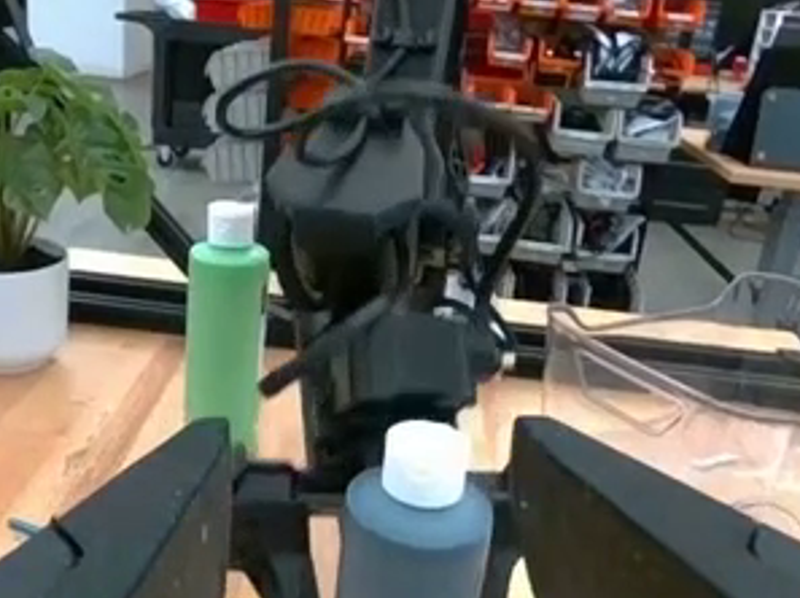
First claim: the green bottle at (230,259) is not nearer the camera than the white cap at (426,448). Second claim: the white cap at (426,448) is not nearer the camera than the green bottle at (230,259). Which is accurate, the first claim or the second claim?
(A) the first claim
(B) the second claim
A
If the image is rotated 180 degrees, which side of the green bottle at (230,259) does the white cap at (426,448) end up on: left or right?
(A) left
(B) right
A
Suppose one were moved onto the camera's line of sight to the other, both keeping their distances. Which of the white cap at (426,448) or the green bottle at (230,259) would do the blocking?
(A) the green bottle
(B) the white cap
B
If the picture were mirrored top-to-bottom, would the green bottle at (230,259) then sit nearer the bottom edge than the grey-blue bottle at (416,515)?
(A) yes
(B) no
A
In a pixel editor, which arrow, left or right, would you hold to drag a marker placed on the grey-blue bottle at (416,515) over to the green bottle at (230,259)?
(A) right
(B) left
B
